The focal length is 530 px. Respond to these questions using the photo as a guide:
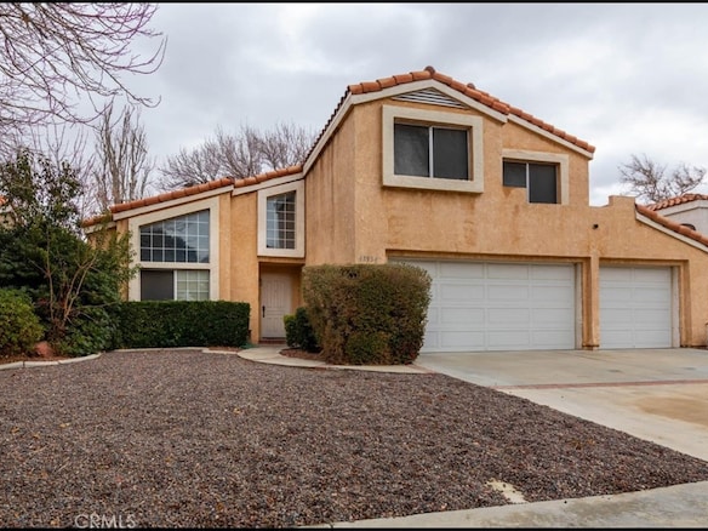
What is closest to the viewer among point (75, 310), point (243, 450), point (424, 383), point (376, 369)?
point (243, 450)

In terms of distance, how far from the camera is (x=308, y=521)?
314cm

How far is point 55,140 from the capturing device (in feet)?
41.2

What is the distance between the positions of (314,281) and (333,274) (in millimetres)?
627

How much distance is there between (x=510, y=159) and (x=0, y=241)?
1159 cm

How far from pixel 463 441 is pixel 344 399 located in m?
1.84

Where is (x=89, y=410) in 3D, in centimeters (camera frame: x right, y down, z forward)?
(-276, 151, 552)

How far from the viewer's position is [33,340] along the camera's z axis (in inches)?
381

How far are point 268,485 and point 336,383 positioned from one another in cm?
369

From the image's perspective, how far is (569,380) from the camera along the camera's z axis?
8.45 m

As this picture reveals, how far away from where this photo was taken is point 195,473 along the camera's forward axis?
3748mm

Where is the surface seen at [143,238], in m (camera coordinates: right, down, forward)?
(-5.51, -0.72, 13.88)

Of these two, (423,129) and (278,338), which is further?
(278,338)

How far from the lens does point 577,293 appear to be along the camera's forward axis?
13094mm

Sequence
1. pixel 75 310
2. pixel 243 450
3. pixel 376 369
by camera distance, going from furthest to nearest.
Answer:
pixel 75 310
pixel 376 369
pixel 243 450

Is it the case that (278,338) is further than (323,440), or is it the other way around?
(278,338)

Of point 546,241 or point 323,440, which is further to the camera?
point 546,241

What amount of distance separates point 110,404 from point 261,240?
9334mm

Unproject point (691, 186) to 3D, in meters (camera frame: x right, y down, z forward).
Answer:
(20.64, -4.86, 31.74)

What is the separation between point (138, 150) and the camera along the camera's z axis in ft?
75.7

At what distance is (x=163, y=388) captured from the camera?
6.75 metres

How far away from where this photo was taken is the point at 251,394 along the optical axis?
20.5 ft

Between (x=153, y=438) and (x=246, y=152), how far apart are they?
26.0 metres
